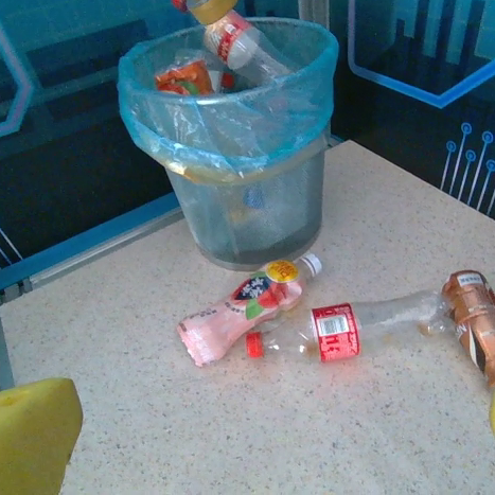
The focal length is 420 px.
To reach the bin at (240,155), does the red label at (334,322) need to go left or right, judging by the image?
Left.

From the red label at (334,322), in which camera directions and by how much does the pink bottle at (272,288) lie? Left/right, up/down, forward/back please. Round it.
Left by 7 centimeters, up by 3 centimeters, forward by 4 centimeters.

To drag the bin at (240,155) across to the red label, does it go up or down in the image?
Down.

Does the gripper undershoot the bin at (240,155) with its fingertips when it advances 15 centimeters in its pointing direction?
Yes.

